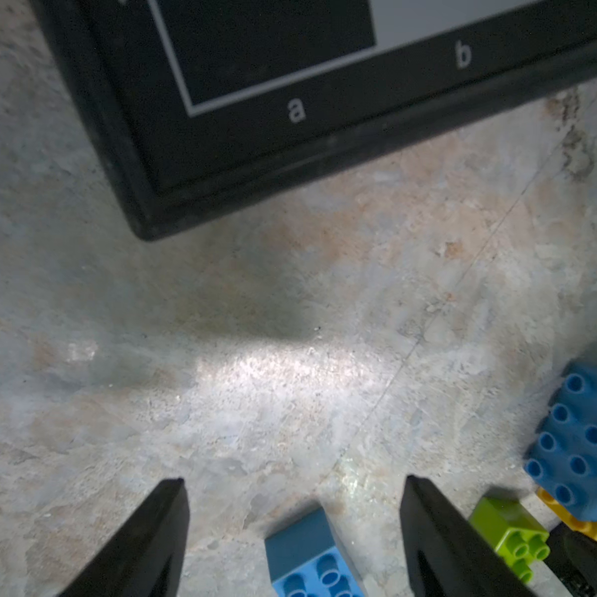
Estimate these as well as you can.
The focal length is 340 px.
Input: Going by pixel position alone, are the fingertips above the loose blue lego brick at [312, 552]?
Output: yes
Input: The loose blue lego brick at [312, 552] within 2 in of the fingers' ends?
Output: no
